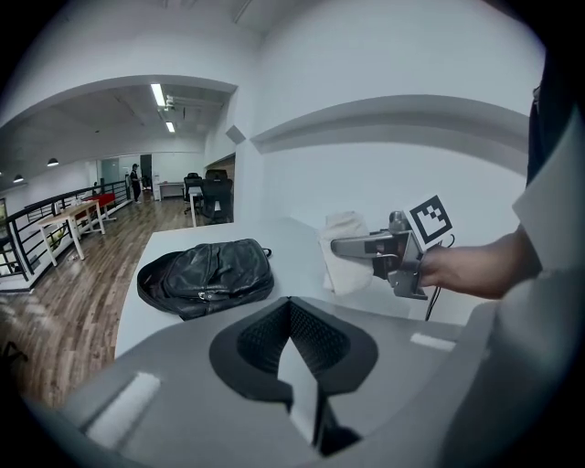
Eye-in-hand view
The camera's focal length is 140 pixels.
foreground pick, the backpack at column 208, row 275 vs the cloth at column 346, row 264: the cloth
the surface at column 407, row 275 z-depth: 16.5 cm
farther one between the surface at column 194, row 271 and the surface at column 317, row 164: the surface at column 317, row 164
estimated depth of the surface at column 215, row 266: 32.7 cm
